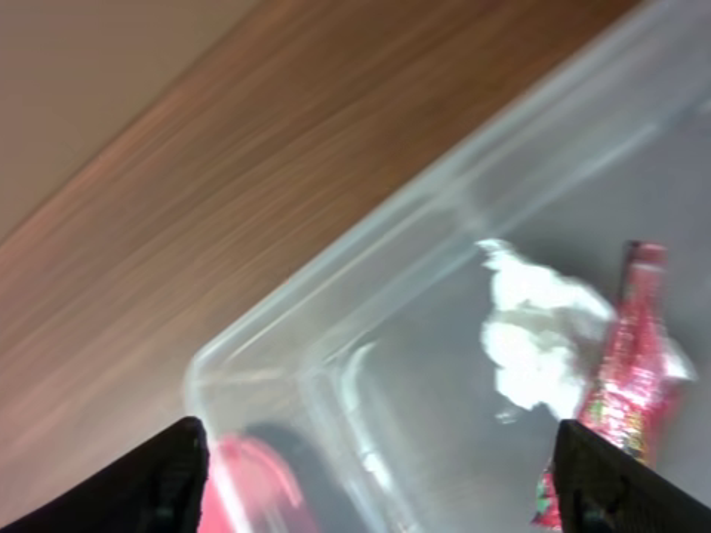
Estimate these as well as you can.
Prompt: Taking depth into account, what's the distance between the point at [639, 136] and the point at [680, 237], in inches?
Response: The Euclidean distance from the point at [639, 136] to the point at [680, 237] measures 2.2 inches.

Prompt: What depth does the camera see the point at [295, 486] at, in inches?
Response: From the viewpoint of this photo, the point at [295, 486] is 11.3 inches away.

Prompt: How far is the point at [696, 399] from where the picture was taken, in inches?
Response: The z-distance from the camera to the point at [696, 399] is 8.5 inches.

